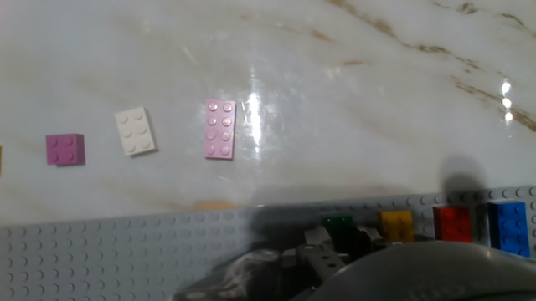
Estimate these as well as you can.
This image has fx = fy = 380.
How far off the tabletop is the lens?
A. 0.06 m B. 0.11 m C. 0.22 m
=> C.
